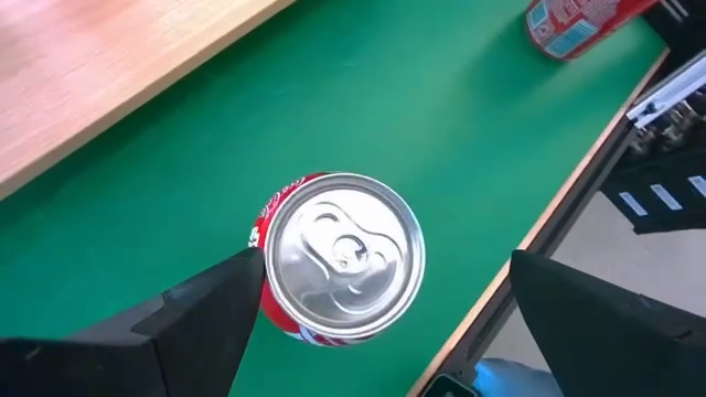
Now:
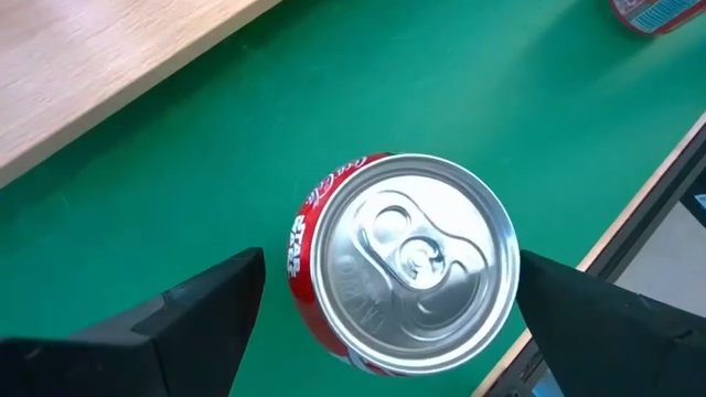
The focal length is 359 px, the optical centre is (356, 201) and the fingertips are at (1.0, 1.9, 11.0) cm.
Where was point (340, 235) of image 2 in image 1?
[286, 238]
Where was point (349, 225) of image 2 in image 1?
[293, 230]
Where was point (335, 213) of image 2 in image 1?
[282, 222]
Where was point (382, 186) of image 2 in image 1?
[318, 199]
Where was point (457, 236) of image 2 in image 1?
[377, 233]
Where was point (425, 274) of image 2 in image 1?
[352, 263]
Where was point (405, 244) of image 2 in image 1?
[336, 241]
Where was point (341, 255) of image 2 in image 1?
[287, 253]
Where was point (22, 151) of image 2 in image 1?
[10, 175]
